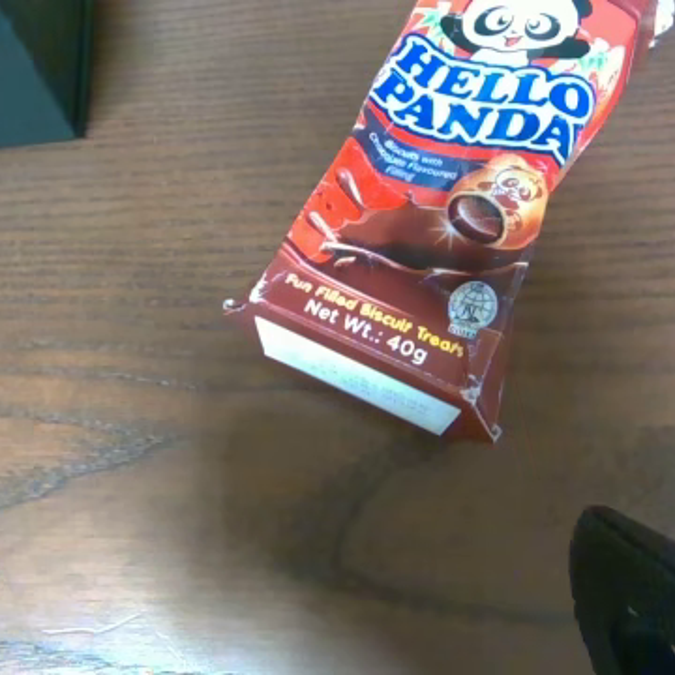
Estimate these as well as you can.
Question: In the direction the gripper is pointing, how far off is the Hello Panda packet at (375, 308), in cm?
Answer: Approximately 5.9 centimetres.

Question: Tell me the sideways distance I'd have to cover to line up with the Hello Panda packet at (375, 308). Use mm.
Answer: 25 millimetres to the right or so.

